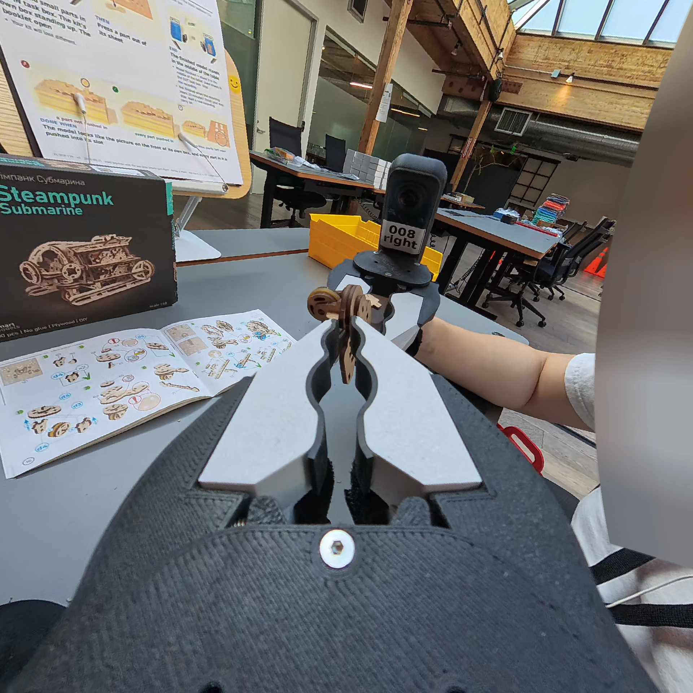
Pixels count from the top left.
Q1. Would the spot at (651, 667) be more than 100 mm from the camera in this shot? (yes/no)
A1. Yes

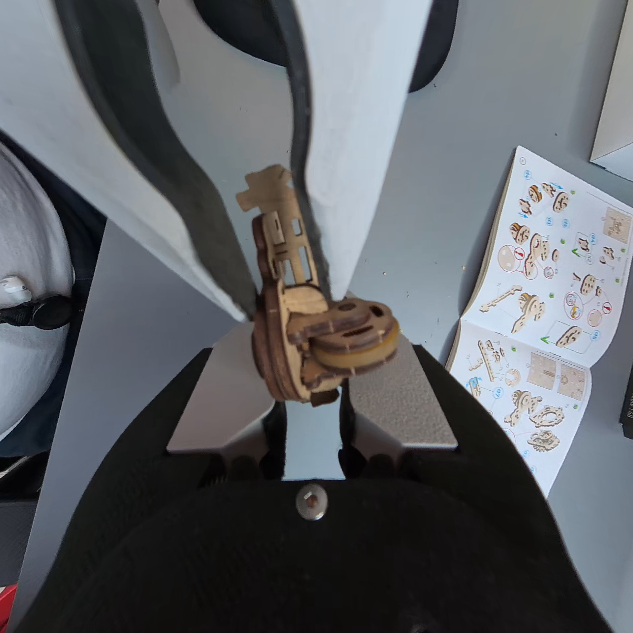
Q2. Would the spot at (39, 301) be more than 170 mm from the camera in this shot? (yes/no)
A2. Yes

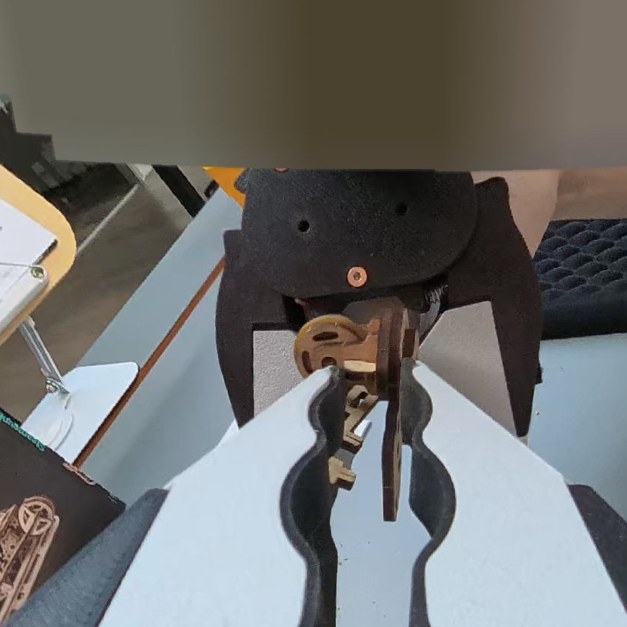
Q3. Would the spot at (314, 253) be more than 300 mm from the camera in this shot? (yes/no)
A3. No

